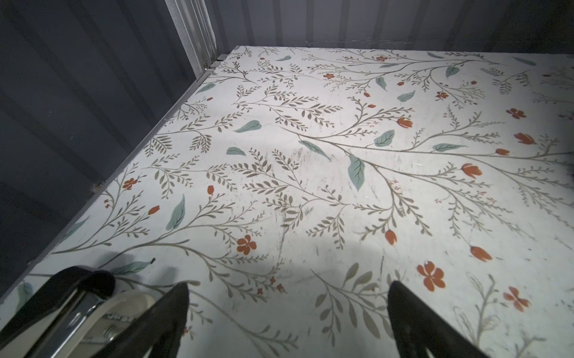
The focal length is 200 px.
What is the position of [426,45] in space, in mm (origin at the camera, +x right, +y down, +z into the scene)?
(229, -207, 332)

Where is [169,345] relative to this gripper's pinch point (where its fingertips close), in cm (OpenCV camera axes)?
(-4.7, 1.2, -1.3)

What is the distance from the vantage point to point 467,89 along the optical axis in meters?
0.248

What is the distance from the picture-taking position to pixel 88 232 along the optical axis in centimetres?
17.1

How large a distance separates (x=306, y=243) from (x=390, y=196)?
8.0cm

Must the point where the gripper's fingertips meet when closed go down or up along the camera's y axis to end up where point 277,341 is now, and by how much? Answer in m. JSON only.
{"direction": "down", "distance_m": 0.038}

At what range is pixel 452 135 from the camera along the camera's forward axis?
0.204m

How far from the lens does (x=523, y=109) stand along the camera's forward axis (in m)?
0.218

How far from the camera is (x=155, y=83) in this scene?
1.080ft

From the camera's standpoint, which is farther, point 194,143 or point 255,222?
point 194,143

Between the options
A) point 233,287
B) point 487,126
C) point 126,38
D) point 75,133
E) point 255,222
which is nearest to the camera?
point 233,287

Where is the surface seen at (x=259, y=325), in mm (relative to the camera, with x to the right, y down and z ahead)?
(-17, 84, 123)

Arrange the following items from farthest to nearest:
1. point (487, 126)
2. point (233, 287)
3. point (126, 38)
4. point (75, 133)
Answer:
point (126, 38) → point (75, 133) → point (487, 126) → point (233, 287)

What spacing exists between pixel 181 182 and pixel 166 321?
0.455 feet

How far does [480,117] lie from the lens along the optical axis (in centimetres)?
21.7

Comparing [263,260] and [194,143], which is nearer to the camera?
[263,260]

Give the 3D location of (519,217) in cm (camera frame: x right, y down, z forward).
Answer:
(17.3, 2.7, 15.0)

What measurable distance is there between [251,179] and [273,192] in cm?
2.6

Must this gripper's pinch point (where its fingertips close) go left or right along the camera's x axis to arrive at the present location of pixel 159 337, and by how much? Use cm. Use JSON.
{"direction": "left", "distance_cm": 4.7}

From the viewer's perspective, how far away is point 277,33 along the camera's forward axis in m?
0.371

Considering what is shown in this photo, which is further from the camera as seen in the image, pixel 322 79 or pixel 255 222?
pixel 322 79

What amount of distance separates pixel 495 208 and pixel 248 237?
7.55 inches

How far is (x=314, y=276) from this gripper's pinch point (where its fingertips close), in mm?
48

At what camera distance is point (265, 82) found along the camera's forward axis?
0.295 m

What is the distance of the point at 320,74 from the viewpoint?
0.297 metres

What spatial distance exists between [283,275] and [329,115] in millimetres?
173
